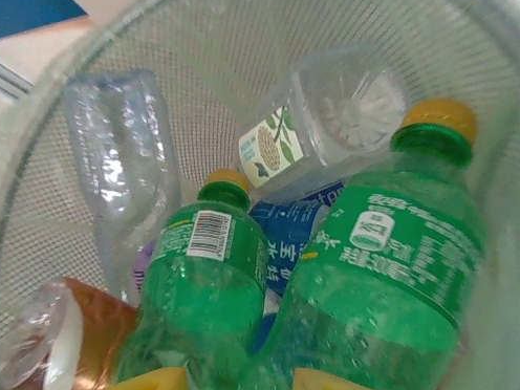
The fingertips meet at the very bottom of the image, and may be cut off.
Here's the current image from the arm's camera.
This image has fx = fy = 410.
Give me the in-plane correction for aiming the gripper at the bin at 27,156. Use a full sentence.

To point right at the bin at 27,156, I need to shift 12.2 centimeters left and 0.9 centimeters up.

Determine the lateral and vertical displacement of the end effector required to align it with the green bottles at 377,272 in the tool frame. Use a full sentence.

In its own frame, the gripper should go toward the green bottles at 377,272 by 4.0 centimeters right and 1.0 centimeters up.

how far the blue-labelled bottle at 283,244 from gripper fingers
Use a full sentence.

The separation between the fingertips and the blue-labelled bottle at 283,244 measures 15.4 centimeters.

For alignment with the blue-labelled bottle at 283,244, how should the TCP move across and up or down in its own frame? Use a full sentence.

The in-plane displacement from the gripper axis to the blue-labelled bottle at 283,244 amounts to 2.6 centimeters right and 3.9 centimeters down.

